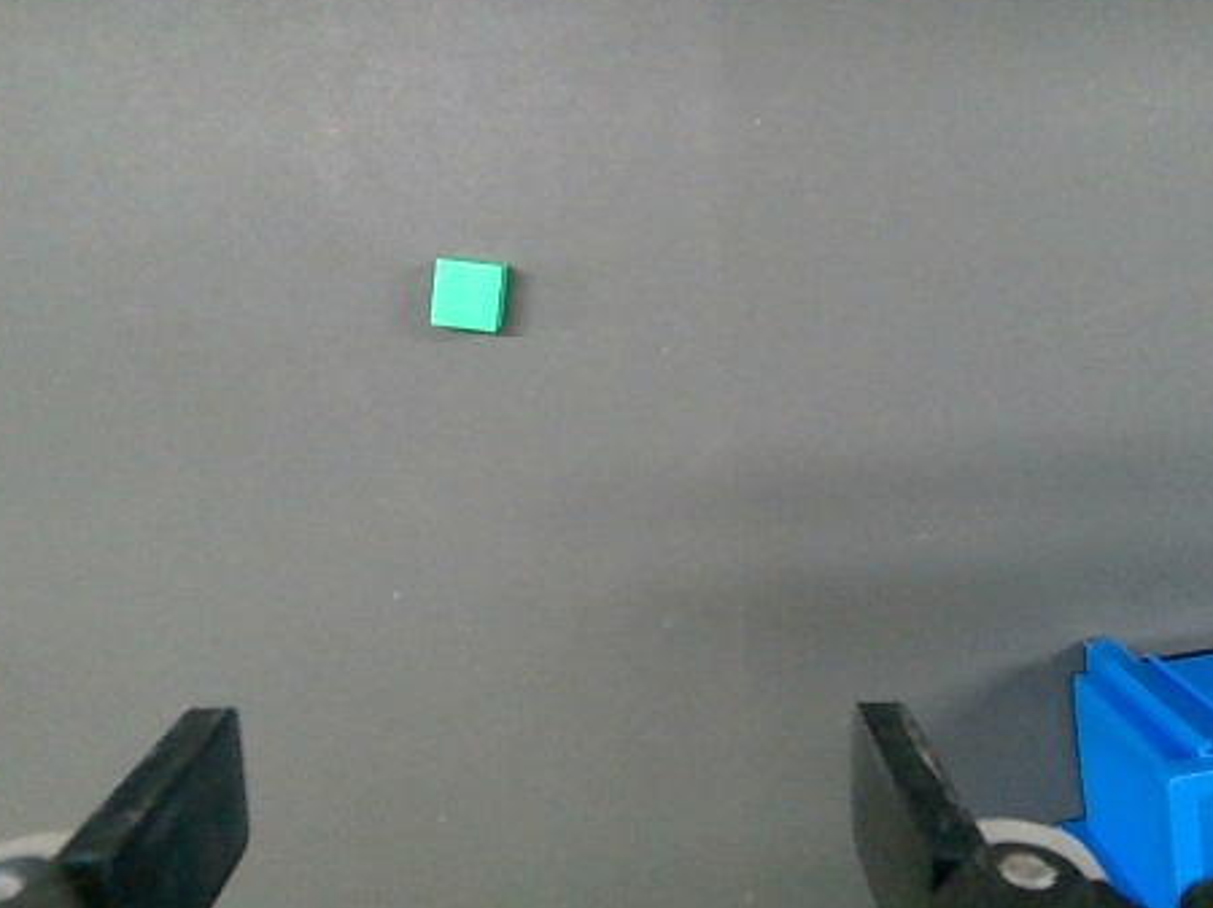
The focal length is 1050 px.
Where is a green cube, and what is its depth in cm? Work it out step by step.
Pixel: (470, 297)
Endpoints: (433, 292), (510, 299)
Size in pixels = sqrt((510 - 433)^2 + (299 - 292)^2) = 77 px
True size: about 4.2 cm
Distance from the camera = focal length * true size / size in pixels = 1050 * 4.2 / 77 = 57.3 cm
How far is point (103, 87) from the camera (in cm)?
56.9
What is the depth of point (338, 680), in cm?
62.3
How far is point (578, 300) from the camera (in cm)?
58.8
